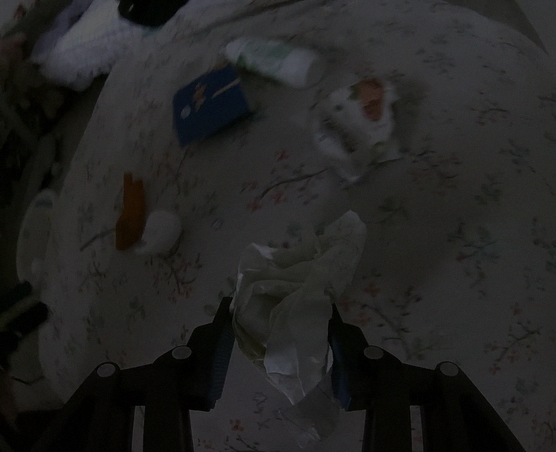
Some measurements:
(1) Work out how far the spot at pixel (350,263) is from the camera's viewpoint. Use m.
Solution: 0.11
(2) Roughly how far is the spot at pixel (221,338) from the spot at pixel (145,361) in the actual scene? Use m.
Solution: 0.16
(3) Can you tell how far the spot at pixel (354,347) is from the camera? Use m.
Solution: 0.07
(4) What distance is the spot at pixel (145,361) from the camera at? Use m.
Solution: 0.17
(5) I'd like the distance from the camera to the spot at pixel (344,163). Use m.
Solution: 0.15
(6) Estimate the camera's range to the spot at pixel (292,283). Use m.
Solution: 0.10
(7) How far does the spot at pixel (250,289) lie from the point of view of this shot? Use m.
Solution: 0.10
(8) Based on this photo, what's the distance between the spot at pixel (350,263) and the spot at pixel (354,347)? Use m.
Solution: 0.04
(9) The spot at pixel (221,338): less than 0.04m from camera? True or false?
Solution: False
